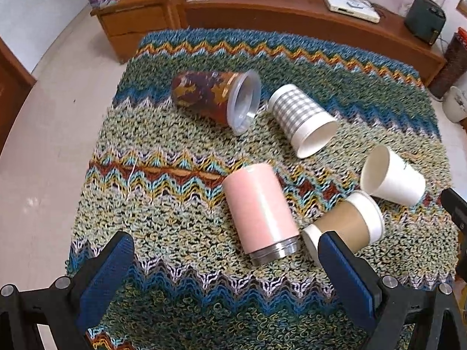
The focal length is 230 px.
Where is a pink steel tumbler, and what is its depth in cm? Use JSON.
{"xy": [259, 212], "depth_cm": 22.1}
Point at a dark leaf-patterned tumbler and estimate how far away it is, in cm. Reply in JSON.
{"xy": [215, 98], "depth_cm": 27.0}
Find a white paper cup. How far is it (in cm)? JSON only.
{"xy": [392, 177], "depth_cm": 22.5}
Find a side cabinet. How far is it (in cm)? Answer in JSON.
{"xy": [138, 13], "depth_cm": 92.0}
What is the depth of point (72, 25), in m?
1.575
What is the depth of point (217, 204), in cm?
29.0
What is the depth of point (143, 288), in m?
0.253
